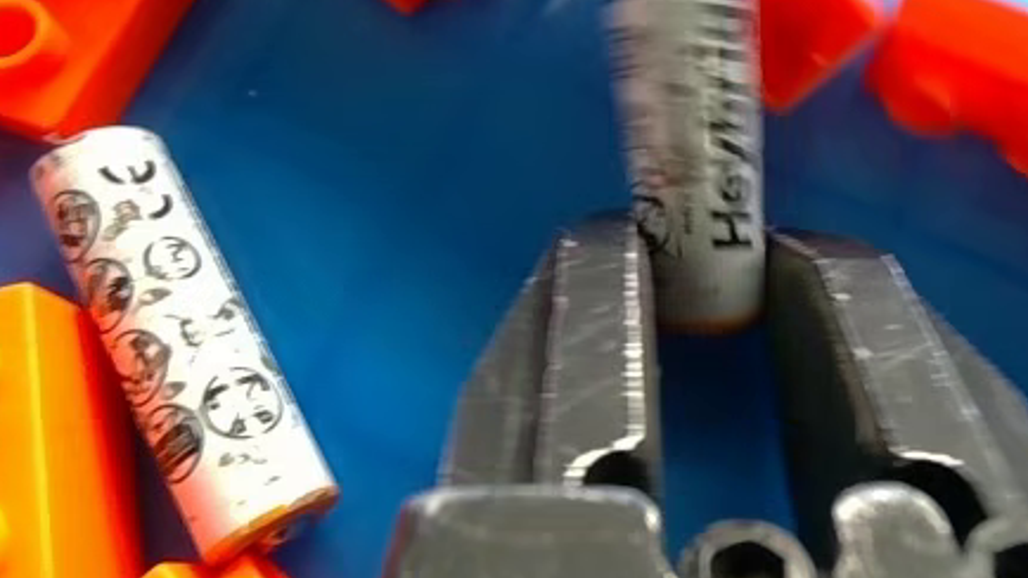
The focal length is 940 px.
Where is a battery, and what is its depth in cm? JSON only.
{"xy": [223, 425], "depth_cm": 9.1}
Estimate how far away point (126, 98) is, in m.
0.114
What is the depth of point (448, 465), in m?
0.066
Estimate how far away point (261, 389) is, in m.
0.095
